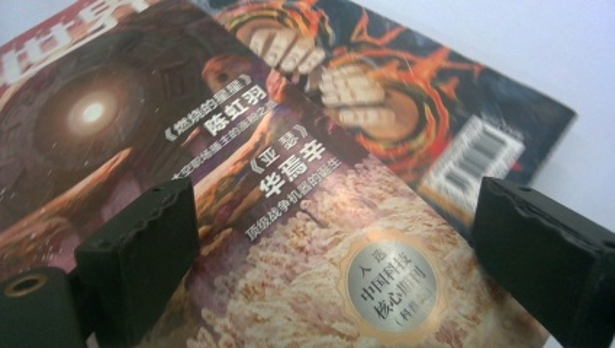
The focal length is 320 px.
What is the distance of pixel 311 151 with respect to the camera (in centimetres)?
10.2

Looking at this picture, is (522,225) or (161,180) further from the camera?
(161,180)

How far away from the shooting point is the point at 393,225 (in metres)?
0.089

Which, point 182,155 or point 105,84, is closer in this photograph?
point 182,155

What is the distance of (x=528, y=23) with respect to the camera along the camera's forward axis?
0.174 metres

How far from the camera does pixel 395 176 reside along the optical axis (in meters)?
0.107

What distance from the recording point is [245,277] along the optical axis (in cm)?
8.7

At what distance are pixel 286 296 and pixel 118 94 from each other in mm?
111

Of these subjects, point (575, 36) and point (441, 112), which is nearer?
point (441, 112)

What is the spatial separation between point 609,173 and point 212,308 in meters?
0.163

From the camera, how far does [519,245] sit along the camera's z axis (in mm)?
71

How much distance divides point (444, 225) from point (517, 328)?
0.029 metres

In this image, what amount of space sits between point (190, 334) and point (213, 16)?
0.144m

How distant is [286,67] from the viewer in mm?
132

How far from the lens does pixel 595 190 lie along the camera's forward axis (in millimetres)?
128

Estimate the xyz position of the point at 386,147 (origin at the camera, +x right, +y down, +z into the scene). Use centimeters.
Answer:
(2.9, -1.0, 11.6)

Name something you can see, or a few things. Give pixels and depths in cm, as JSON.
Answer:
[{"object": "red magazine", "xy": [240, 218], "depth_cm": 9.4}, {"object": "dark magazine", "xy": [406, 93], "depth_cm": 12.7}]

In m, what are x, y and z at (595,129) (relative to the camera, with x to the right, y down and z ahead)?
(0.130, -0.020, 0.141)
